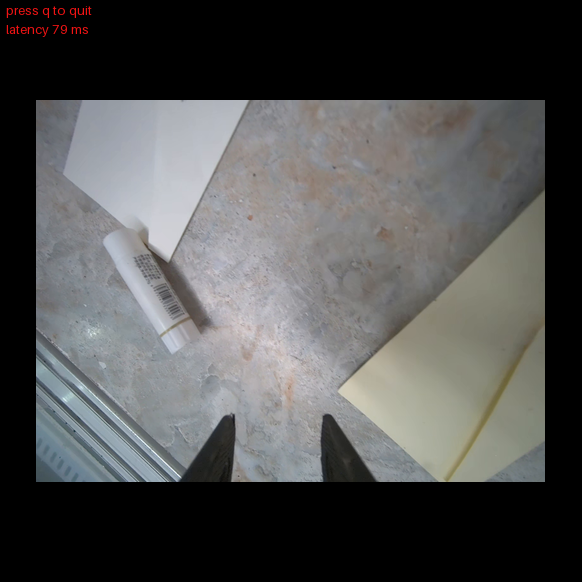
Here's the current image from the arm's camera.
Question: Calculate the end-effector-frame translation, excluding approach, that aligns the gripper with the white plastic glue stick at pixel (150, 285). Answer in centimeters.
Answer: 8.5 left; 3.2 up

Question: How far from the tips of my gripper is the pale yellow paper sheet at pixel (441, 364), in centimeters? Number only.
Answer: 12.0

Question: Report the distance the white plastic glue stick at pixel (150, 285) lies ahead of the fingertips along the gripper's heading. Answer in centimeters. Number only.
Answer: 8.1

